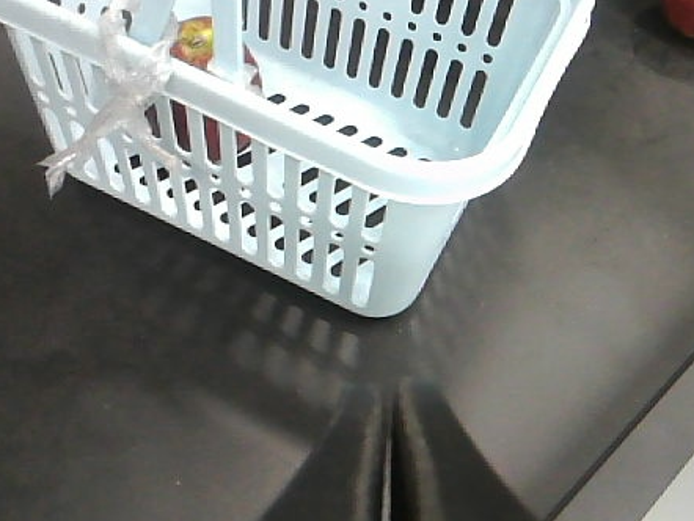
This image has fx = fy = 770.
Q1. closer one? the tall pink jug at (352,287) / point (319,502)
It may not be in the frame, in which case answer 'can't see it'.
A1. can't see it

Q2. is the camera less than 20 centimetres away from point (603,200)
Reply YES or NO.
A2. NO

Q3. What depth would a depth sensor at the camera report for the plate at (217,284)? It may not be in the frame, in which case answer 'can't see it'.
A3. can't see it

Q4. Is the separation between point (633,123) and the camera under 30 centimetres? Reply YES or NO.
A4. NO

